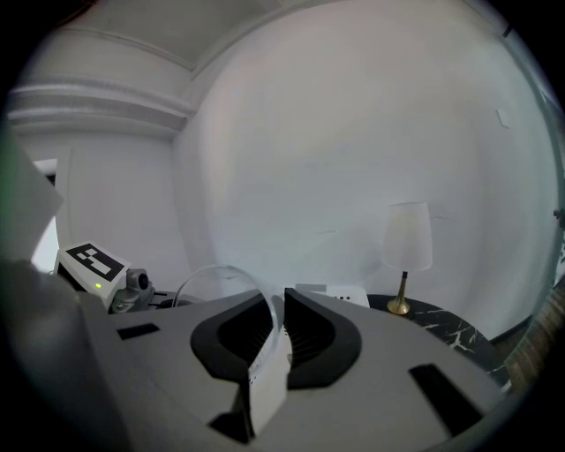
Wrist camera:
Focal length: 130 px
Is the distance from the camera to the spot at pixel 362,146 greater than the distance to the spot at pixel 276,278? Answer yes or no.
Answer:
No.
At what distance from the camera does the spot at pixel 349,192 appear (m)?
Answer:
0.450
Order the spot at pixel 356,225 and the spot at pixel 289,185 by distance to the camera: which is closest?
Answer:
spot at pixel 356,225
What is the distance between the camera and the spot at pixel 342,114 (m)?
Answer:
0.397
